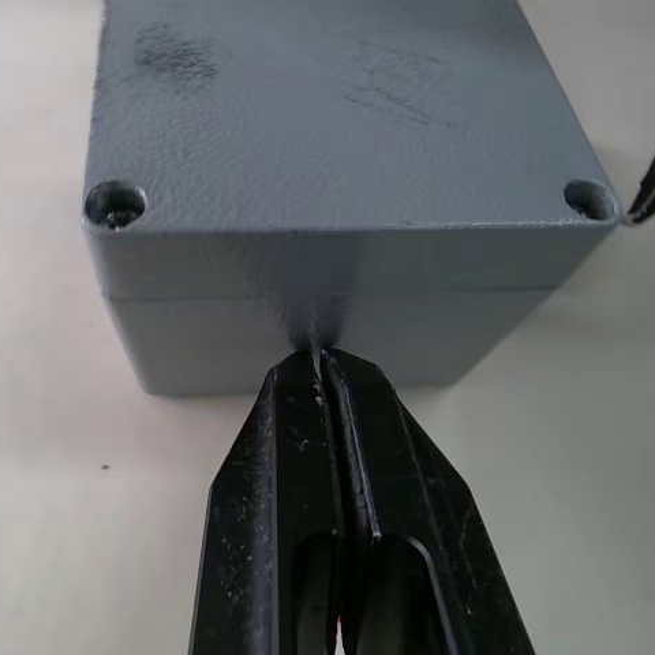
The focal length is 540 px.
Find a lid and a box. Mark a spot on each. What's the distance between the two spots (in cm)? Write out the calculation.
Lid: at (333, 123), depth ≈ 7.9 cm
Box: at (347, 335), depth ≈ 9.1 cm
Difference in the image plane ≈ 3.2 cm
Depth difference = 9.1 - 7.9 = 1.2 cm
Straight-line distance = sqrt(difference in the image plane^2 + depth difference^2) = sqrt(3.2^2 + 1.2^2) = 3.4 cm
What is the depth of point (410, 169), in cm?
7.6
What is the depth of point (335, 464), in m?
0.067
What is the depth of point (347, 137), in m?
0.078
